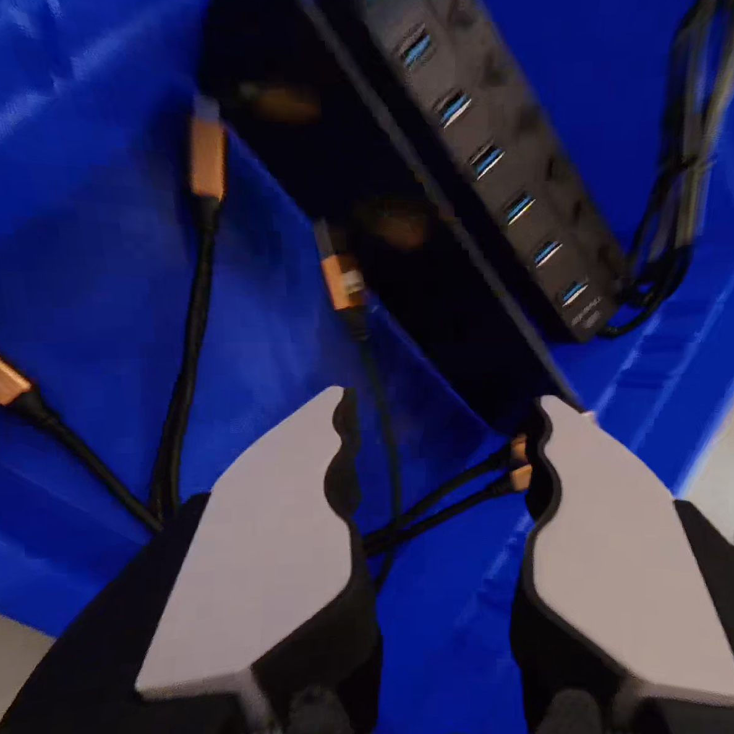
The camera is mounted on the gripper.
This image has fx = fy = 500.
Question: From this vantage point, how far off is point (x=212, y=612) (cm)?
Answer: 6.9

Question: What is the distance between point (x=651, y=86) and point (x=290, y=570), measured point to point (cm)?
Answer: 23.8

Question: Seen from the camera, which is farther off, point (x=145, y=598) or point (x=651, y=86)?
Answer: point (x=651, y=86)

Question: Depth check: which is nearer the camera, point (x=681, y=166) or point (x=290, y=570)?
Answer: point (x=290, y=570)

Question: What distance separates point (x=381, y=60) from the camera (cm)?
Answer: 19.8

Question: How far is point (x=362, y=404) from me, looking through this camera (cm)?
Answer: 22.3

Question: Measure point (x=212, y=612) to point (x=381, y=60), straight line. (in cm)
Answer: 19.3

